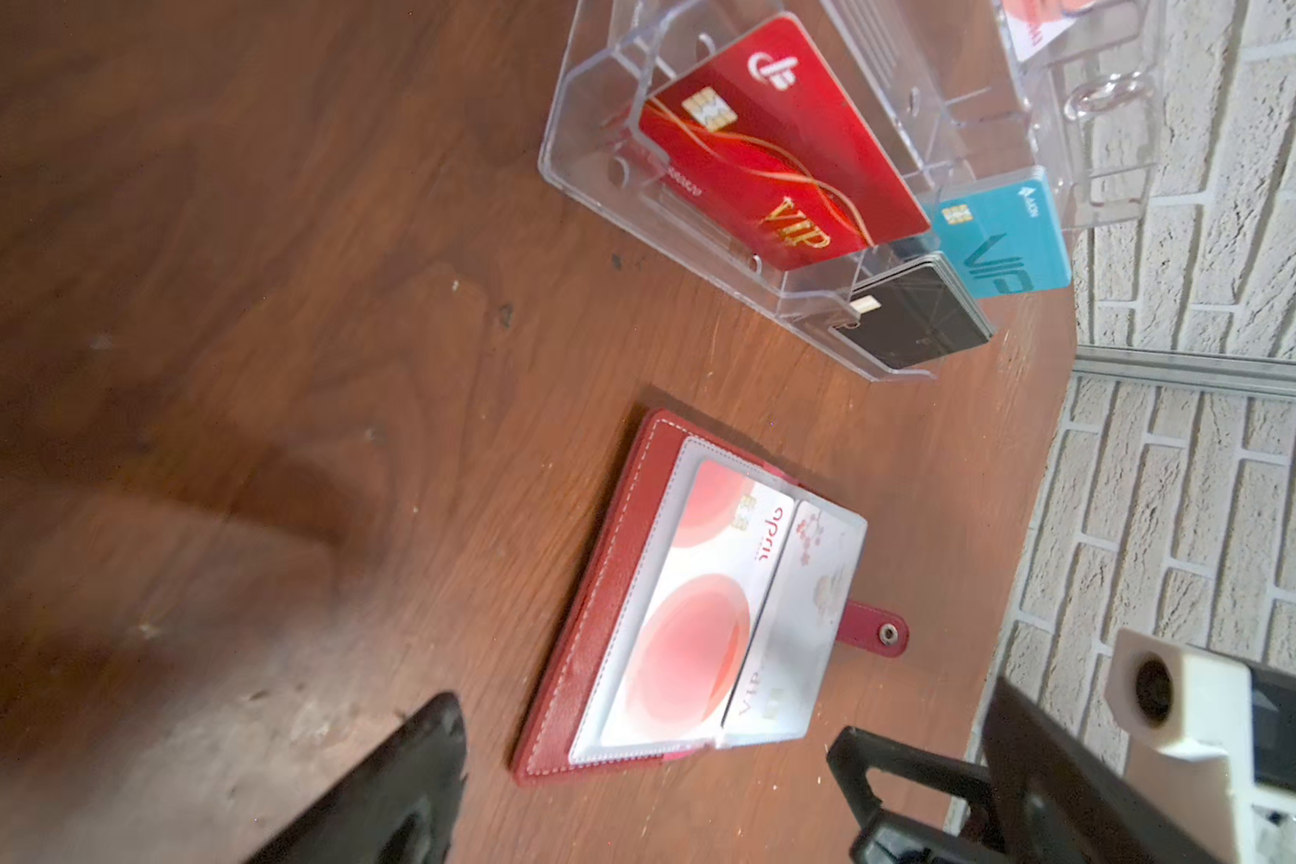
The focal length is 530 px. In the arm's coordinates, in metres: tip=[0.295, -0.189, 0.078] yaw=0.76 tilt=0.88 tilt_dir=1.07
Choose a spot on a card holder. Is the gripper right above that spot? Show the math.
Card holder: at (591, 653)
Spot straight below the gripper: (521, 581)
Error right in the image ≈ 0.015 m
Error up in the image ≈ -0.024 m
Image right, in the arm's axes = (cos(yaw), sin(yaw)) = (cos(0.76), sin(0.76)) = (0.725, 0.689)
Image up, in the arm's axes = (-sin(yaw), cos(yaw)) = (-0.689, 0.725)
Move = error right × image right + error up × image up = 0.015 × (0.725, 0.689) + (-0.024) × (-0.689, 0.725) = (0.027, -0.007) m
Goal = tip + move = (0.295, -0.189) + (0.027, -0.007) = (0.322, -0.196) m
Distance to move = √(0.027² + (-0.007)²) = 0.028 m
Lined up (within 0.02 m)? 0.028 ≥ 0.02, so no
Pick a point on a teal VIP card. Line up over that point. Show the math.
Teal VIP card: at (999, 234)
Spot straight below the gripper: (521, 581)
Error right in the image ≈ 0.157 m
Error up in the image ≈ 0.087 m
Image right, in the arm's axes = (cos(yaw), sin(yaw)) = (cos(0.76), sin(0.76)) = (0.725, 0.689)
Image up, in the arm's axes = (-sin(yaw), cos(yaw)) = (-0.689, 0.725)
Move = error right × image right + error up × image up = 0.157 × (0.725, 0.689) + 0.087 × (-0.689, 0.725) = (0.054, 0.171) m
Goal = tip + move = (0.295, -0.189) + (0.054, 0.171) = (0.349, -0.018) m
Distance to move = √(0.054² + 0.171²) = 0.179 m
Lined up to begin with (within 0.02 m)? 0.179 ≥ 0.02, so no
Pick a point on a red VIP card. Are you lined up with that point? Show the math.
Red VIP card: at (784, 169)
Spot straight below the gripper: (521, 581)
Error right in the image ≈ 0.060 m
Error up in the image ≈ 0.097 m
Image right, in the arm's axes = (cos(yaw), sin(yaw)) = (cos(0.76), sin(0.76)) = (0.725, 0.689)
Image up, in the arm's axes = (-sin(yaw), cos(yaw)) = (-0.689, 0.725)
Move = error right × image right + error up × image up = 0.060 × (0.725, 0.689) + 0.097 × (-0.689, 0.725) = (-0.023, 0.112) m
Goal = tip + move = (0.295, -0.189) + (-0.023, 0.112) = (0.272, -0.077) m
Distance to move = √((-0.023)² + 0.112²) = 0.114 m
Lined up (within 0.02 m)? 0.114 ≥ 0.02, so no
